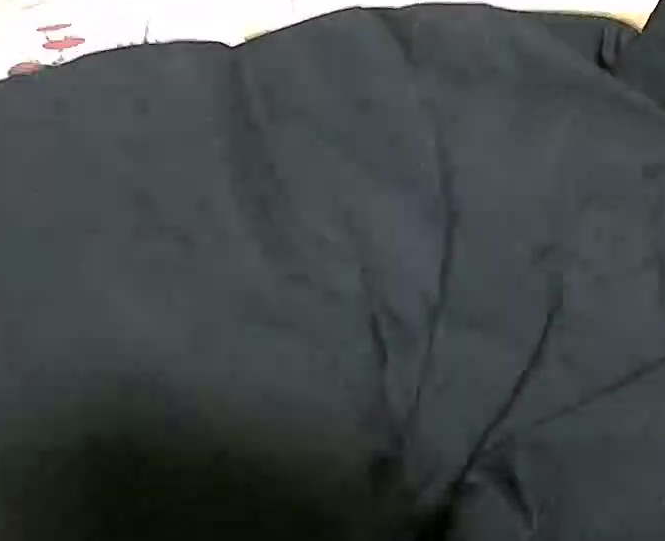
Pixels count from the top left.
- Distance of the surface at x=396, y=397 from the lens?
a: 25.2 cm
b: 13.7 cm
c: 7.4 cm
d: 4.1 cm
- b
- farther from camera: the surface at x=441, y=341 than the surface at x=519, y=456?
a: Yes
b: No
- a
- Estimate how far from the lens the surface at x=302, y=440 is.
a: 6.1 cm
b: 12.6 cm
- b
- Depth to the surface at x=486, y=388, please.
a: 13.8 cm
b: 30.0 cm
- a
